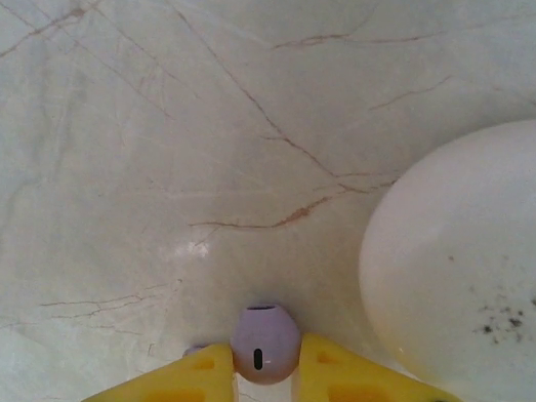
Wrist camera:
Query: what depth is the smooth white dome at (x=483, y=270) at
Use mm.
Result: 55
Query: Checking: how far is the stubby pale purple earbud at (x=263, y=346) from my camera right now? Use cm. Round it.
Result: 8
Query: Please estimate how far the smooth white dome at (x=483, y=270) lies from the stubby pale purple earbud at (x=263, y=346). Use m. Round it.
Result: 0.05
